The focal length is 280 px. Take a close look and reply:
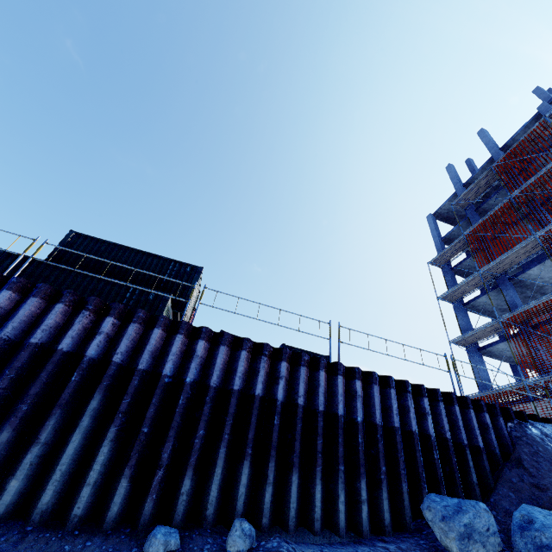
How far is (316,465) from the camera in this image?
5613 mm

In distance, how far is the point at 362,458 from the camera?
5961mm

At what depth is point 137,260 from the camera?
12617 millimetres

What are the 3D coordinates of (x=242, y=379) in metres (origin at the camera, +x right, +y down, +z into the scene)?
(-0.74, 2.30, 6.16)

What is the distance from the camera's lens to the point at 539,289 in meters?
20.5

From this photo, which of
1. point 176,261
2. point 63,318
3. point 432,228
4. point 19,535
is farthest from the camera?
point 432,228

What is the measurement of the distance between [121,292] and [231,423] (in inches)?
276

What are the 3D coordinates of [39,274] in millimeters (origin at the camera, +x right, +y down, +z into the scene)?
(-8263, -45, 9633)

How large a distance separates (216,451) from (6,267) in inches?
386

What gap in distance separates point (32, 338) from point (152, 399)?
8.42 feet

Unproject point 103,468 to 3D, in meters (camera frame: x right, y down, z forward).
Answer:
(-2.88, 3.23, 4.62)

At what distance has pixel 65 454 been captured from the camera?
453 centimetres

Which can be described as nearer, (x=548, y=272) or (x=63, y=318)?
(x=63, y=318)

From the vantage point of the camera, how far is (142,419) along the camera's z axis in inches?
203

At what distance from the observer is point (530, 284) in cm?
2019

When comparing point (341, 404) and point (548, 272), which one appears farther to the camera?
point (548, 272)

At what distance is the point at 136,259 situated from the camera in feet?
41.4

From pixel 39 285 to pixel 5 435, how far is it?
9.38 ft

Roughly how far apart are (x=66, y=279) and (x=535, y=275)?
27.5 m

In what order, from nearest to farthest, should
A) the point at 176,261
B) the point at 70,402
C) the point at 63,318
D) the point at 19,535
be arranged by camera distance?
the point at 19,535 → the point at 70,402 → the point at 63,318 → the point at 176,261

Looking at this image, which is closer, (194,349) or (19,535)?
(19,535)

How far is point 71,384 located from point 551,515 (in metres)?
8.70

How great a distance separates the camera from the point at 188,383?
5.71 meters
